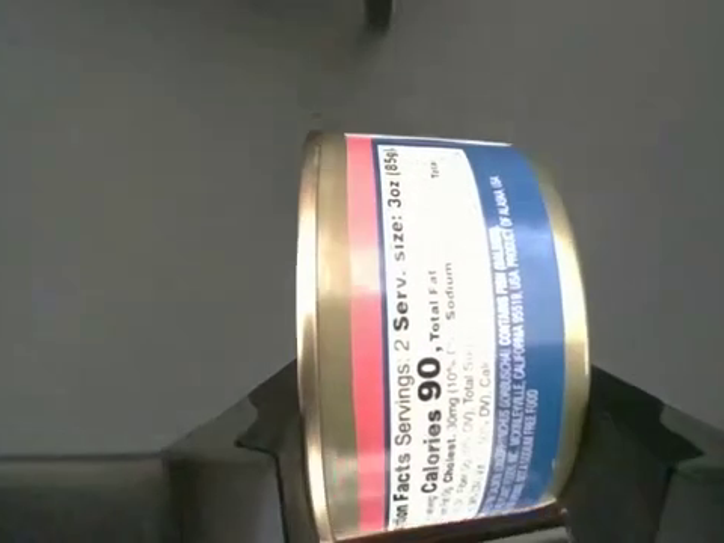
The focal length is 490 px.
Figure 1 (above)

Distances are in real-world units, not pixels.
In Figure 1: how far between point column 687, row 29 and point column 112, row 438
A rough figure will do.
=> 0.36 metres.
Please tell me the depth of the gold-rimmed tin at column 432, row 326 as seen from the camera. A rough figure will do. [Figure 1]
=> 0.07 metres.
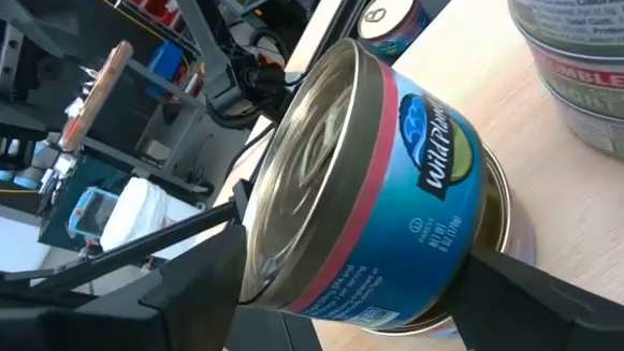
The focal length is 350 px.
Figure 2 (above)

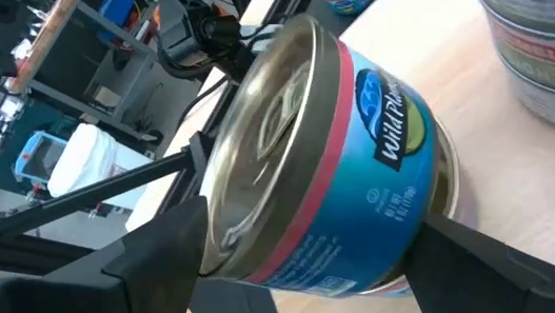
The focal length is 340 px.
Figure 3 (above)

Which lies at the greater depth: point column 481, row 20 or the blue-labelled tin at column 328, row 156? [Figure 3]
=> Point column 481, row 20.
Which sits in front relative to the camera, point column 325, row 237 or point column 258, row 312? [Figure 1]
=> Point column 325, row 237.
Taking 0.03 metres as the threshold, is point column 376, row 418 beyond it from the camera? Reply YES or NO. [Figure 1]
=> YES.
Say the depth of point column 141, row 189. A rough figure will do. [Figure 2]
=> 1.99 metres.
